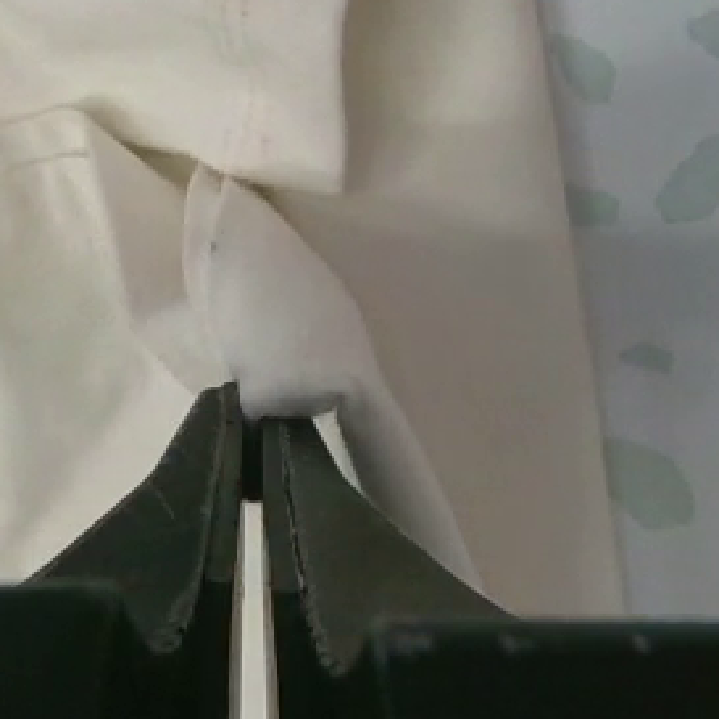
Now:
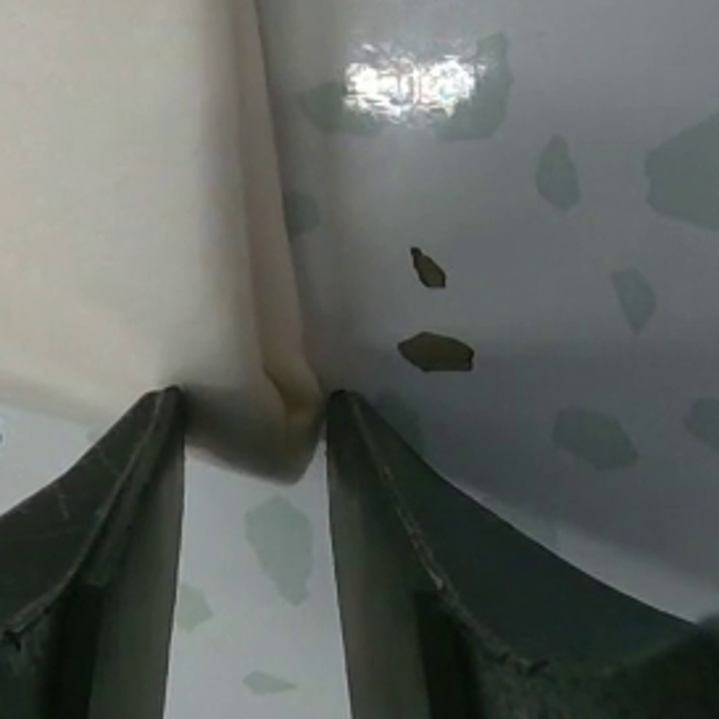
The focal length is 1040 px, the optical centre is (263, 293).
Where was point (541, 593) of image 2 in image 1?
on the gripper
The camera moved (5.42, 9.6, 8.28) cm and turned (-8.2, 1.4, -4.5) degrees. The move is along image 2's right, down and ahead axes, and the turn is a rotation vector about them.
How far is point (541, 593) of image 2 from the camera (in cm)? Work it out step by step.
Match in image 1: it moves with the camera, so can't triangulate
Depth by eye: about 7.8 cm
